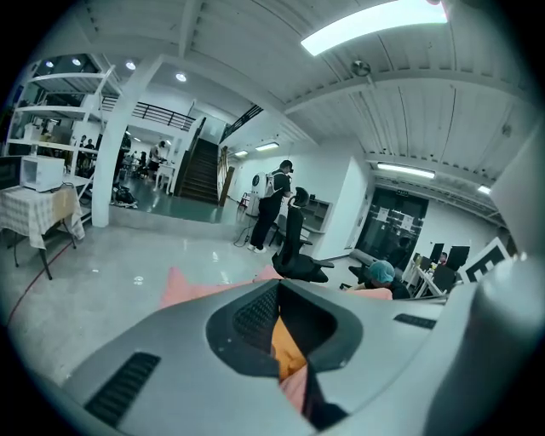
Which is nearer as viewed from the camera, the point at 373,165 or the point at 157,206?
the point at 157,206

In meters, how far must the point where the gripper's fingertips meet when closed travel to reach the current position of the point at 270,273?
0.680

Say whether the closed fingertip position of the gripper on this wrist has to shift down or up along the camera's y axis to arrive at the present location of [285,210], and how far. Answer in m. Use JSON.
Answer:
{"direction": "up", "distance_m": 0.251}

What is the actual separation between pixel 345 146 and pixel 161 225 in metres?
3.681

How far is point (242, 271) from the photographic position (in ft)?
5.276

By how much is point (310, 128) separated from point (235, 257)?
9.988 feet

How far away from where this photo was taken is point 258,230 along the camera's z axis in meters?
2.260

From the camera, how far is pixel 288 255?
1192 mm

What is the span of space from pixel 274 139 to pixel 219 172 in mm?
2432

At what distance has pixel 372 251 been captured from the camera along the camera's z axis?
3785 millimetres

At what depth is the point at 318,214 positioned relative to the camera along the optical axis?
2.538m

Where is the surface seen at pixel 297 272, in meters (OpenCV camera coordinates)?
(0.208, 0.500, 1.125)

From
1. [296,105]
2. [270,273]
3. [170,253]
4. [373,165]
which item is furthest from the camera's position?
[373,165]

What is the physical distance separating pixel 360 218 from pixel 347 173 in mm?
2209

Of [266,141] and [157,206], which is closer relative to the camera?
[157,206]

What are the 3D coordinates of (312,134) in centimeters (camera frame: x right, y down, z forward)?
(85.1, -192.2, 260.3)

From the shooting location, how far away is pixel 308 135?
2.565m

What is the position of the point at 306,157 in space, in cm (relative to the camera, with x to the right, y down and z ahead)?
(81.9, -157.7, 307.4)

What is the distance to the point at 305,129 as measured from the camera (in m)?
2.448

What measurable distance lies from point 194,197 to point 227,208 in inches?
40.20

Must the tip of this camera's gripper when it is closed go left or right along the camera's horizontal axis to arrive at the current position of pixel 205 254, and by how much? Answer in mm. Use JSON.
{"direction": "left", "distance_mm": 978}

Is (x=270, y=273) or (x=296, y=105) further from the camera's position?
(x=296, y=105)

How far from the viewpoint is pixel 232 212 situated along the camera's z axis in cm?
340.5

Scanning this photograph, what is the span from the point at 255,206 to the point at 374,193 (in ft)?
13.801

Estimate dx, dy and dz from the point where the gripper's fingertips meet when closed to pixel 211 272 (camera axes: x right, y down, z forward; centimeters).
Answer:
(-75.1, 57.6, 125.6)

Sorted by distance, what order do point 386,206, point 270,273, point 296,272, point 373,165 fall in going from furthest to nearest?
point 386,206, point 373,165, point 296,272, point 270,273

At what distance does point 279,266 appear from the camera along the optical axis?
1.187 metres
